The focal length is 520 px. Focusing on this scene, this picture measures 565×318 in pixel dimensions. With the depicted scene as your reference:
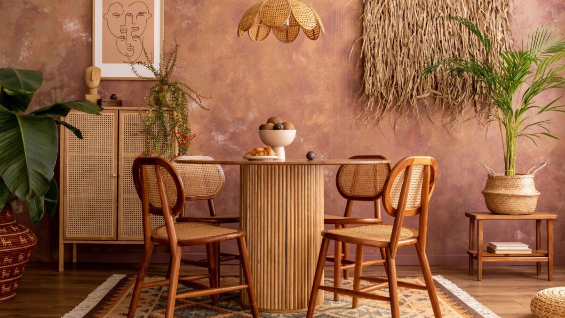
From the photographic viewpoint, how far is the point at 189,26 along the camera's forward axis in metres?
4.31

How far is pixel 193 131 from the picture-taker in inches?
171

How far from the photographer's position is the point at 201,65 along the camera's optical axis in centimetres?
433

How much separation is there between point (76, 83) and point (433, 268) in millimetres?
3308

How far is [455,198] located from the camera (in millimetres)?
4366

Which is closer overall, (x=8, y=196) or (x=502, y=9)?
(x=8, y=196)

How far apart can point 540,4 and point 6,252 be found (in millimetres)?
4387

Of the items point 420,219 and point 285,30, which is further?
point 285,30

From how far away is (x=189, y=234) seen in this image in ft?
8.50

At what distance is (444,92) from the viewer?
4259 mm

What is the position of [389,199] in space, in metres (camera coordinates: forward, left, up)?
(2.47, -0.51, -0.19)

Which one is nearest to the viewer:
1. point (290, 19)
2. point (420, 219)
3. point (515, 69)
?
point (420, 219)

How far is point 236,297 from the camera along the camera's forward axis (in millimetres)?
3215

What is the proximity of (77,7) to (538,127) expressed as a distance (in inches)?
156

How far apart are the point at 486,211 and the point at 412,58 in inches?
54.9

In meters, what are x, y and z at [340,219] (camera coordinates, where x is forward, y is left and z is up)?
(3.19, -0.35, -0.37)

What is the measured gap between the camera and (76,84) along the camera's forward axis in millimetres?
4327

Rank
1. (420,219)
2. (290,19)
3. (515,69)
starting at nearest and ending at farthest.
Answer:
(420,219)
(290,19)
(515,69)

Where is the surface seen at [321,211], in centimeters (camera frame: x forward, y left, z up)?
(291, -22, -29)

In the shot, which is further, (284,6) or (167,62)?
(167,62)

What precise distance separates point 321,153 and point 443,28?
1.43 metres

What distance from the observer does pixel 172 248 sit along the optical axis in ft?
8.13

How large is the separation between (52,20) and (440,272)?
375 cm
